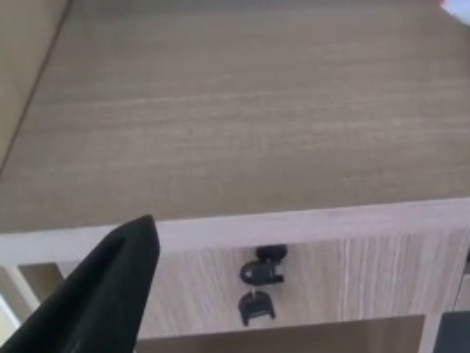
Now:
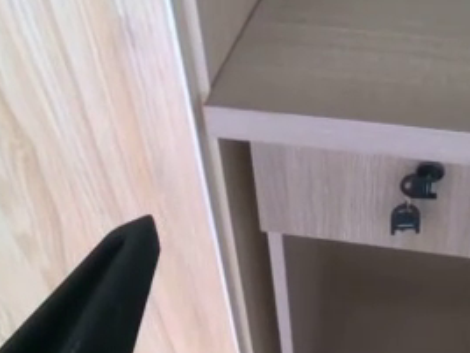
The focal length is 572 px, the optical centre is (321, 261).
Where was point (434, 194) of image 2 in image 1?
[280, 276]
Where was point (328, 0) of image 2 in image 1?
[122, 65]
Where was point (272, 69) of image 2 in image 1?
[61, 168]
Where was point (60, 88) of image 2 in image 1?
out of view
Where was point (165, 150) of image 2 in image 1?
out of view
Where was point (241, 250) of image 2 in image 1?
out of view
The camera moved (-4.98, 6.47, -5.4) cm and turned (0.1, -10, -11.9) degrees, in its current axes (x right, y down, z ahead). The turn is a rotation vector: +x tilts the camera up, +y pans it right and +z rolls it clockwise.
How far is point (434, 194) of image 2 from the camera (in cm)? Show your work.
In image 1: (280, 276)
Lens distortion: small
Corrected for the turn = (280, 276) rotated by (-0.1, 10, 11.9) degrees = (377, 279)
Disparity in y = 279 - 194 = 85 px
Pixels from centre = 279 - 261 = 18 px
Depth = (focal length · move down - pixels from centre · move ahead) / disparity = (572 · 6.47 - 18 · (-5.4)) / 85 = (3700.84 - (-97.2)) / 85 = 3798.04 / 85 = 44.7 cm
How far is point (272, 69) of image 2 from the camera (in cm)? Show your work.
In image 1: (61, 168)
Lens distortion: small
Corrected for the turn = (61, 168) rotated by (-0.1, 10, 11.9) degrees = (196, 136)
Disparity in x = 196 - 272 = -76 px
Pixels from centre = 196 - 321 = -125 px
Depth = (focal length · move right - pixels from centre · move ahead) / disparity = (572 · (-4.98) - (-125) · (-5.4)) / (-76) = (-2848.56 - 675) / (-76) = -3523.56 / (-76) = 46.4 cm
